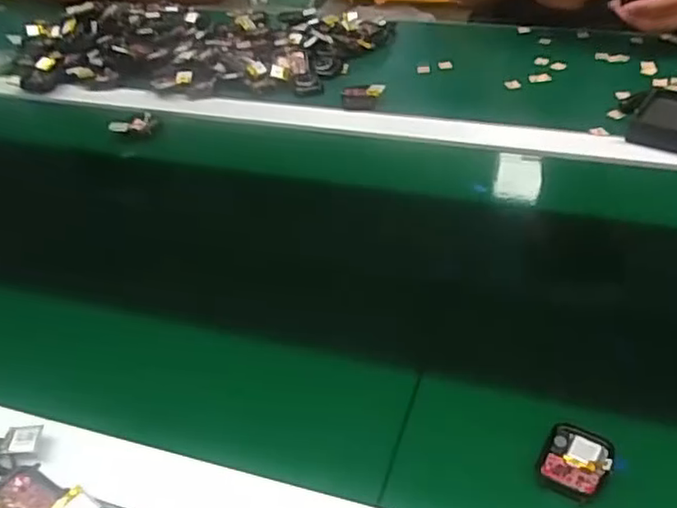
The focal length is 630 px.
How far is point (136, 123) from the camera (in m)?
0.689
